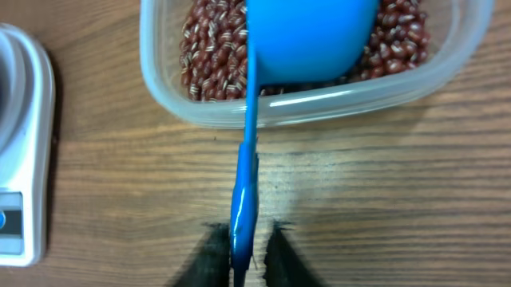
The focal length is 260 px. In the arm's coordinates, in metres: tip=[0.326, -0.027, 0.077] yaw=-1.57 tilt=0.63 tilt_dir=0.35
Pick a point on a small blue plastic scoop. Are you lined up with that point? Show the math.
Small blue plastic scoop: at (309, 34)
Going straight down, the gripper lands at: (283, 212)
Gap right in the image ≈ 0.023 m
Gap up in the image ≈ 0.076 m
Image right, in the arm's axes = (cos(yaw), sin(yaw)) = (cos(-1.57), sin(-1.57)) = (0.001, -1.000)
Image up, in the arm's axes = (-sin(yaw), cos(yaw)) = (1.000, 0.001)
Move = gap right × image right + gap up × image up = 0.023 × (0.001, -1.000) + 0.076 × (1.000, 0.001) = (0.076, -0.023) m
New position = tip + move = (0.326, -0.027) + (0.076, -0.023) = (0.402, -0.050) m
Length of the move = √(0.076² + (-0.023)²) = 0.079 m
Lined up (within 0.02 m)? 0.079 ≥ 0.02, so no
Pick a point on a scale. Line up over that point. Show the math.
Scale: at (27, 86)
Going straight down, the gripper lands at: (283, 212)
Gap right in the image ≈ -0.217 m
Gap up in the image ≈ 0.101 m
Image right, in the arm's axes = (cos(yaw), sin(yaw)) = (cos(-1.57), sin(-1.57)) = (0.001, -1.000)
Image up, in the arm's axes = (-sin(yaw), cos(yaw)) = (1.000, 0.001)
Move = gap right × image right + gap up × image up = -0.217 × (0.001, -1.000) + 0.101 × (1.000, 0.001) = (0.101, 0.217) m
New position = tip + move = (0.326, -0.027) + (0.101, 0.217) = (0.427, 0.190) m
Length of the move = √(0.101² + 0.217²) = 0.239 m
Lined up already (within 0.02 m)? 0.239 ≥ 0.02, so no
